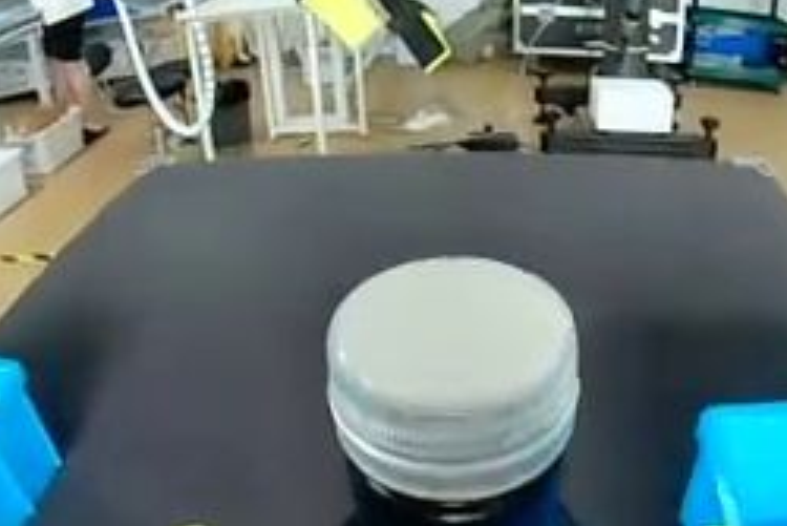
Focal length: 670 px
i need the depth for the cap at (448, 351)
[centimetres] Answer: Approx. 9.8 centimetres
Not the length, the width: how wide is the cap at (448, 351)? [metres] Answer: Approx. 0.036 metres
